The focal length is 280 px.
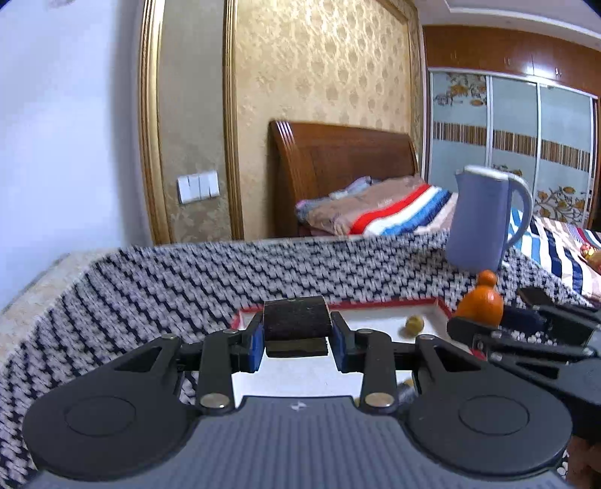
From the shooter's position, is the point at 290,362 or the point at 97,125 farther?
the point at 97,125

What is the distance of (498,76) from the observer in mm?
2226

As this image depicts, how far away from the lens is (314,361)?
34.6 centimetres

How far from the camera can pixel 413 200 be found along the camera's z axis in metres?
1.61

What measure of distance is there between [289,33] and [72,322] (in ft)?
5.03

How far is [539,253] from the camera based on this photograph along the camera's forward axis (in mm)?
909

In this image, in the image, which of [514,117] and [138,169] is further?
[514,117]

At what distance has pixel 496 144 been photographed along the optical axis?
259.2 cm

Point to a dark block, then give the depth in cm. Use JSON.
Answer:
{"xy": [295, 318], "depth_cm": 13.5}

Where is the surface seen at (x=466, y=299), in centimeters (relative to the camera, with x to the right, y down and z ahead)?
(12.4, 3.7, 17.8)

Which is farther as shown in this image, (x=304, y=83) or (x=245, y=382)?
(x=304, y=83)

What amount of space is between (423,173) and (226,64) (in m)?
2.74

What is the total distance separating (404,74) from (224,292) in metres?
2.75

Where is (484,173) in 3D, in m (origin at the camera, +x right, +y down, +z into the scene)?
(0.404, -0.165, 0.495)

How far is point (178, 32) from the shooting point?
0.74 m

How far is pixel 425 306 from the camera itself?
415mm

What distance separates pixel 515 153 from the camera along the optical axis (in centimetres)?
245.3

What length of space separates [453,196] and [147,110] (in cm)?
227.3
